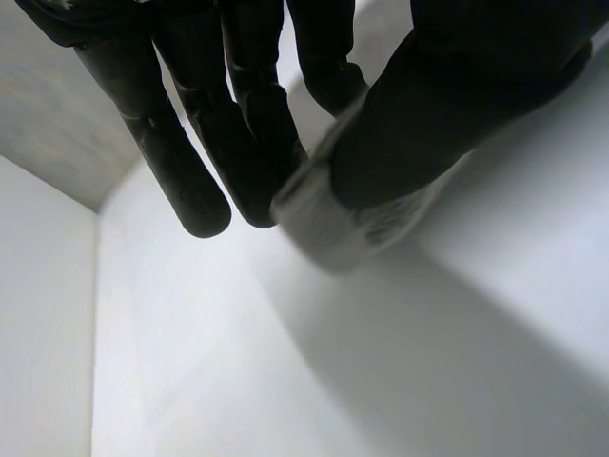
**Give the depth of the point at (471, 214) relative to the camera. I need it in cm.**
19.8

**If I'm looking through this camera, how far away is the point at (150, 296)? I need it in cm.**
37.9

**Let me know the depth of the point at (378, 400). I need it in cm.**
17.4

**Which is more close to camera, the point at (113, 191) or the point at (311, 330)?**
point at (311, 330)

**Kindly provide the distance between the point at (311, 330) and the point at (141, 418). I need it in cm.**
16.3

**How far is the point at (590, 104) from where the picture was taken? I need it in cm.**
19.2

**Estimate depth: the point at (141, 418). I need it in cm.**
28.0

